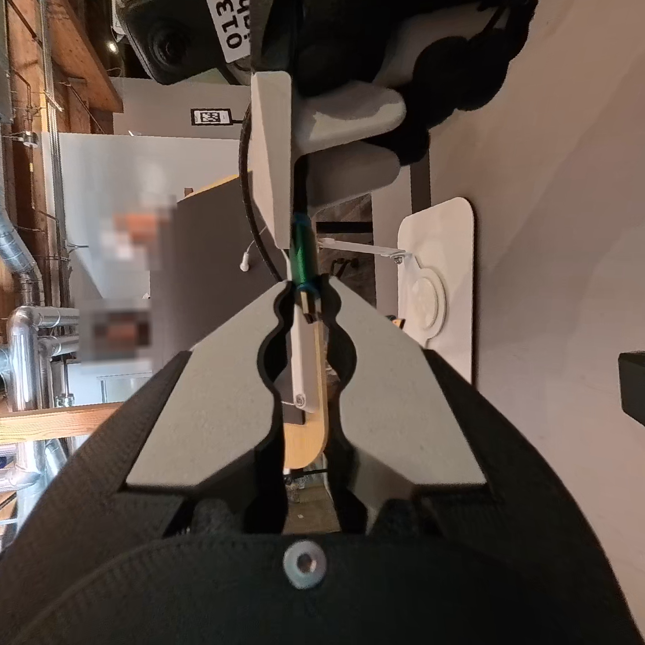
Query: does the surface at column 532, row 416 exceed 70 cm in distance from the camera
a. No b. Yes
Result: a
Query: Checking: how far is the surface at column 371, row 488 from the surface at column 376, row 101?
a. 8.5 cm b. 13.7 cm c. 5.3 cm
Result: b
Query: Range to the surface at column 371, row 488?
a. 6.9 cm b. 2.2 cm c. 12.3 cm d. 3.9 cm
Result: a
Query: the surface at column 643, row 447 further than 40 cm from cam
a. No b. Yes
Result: a
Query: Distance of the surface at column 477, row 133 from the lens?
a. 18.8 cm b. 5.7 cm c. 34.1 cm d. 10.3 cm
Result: c
